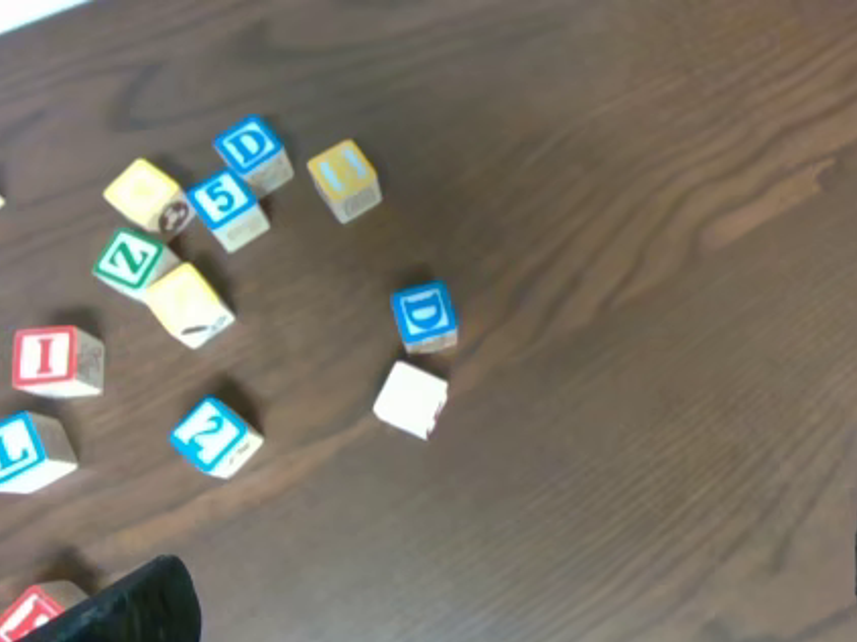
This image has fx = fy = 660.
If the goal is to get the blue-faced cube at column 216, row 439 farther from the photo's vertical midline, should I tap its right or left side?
Right
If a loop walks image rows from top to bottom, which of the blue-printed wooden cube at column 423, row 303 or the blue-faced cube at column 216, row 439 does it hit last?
The blue-faced cube
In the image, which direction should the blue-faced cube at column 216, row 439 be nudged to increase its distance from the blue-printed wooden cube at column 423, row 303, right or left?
Left
